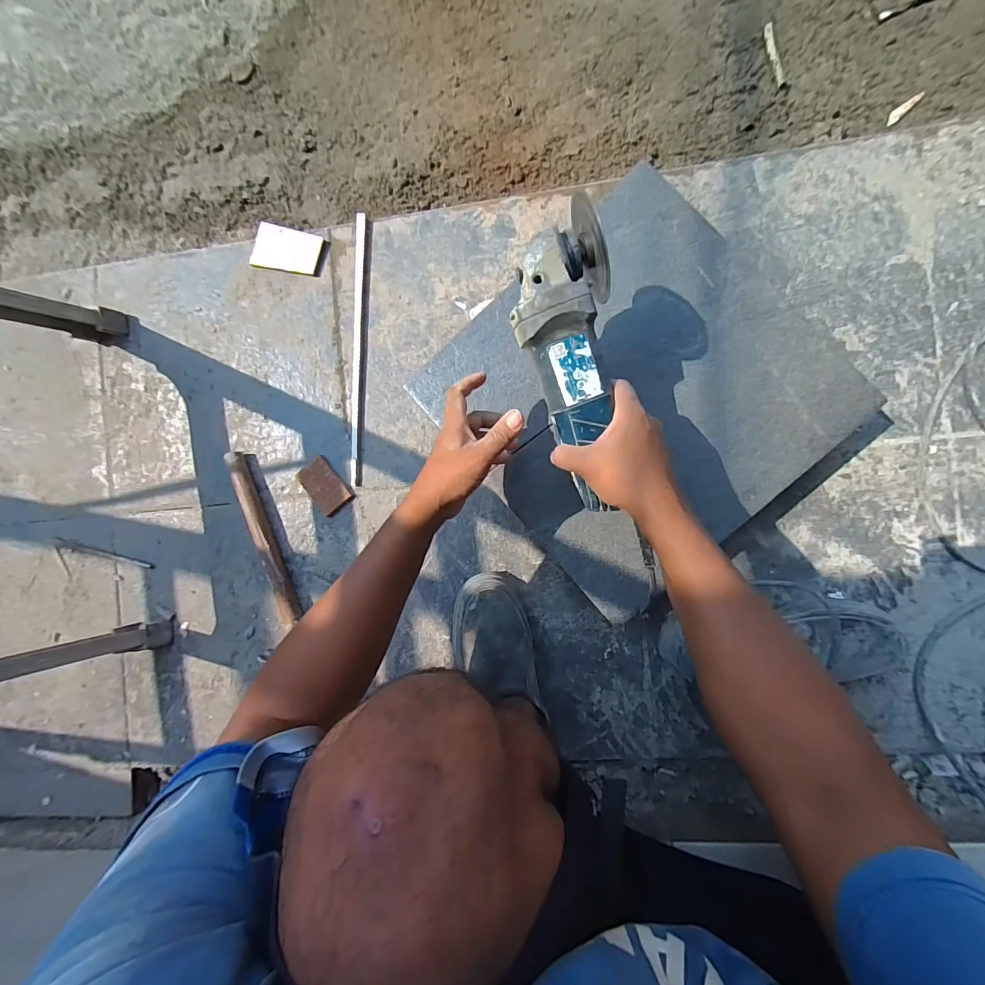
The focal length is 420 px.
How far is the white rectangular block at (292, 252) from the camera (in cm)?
63.3
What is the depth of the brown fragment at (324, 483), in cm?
62.2
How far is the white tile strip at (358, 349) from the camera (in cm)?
62.3
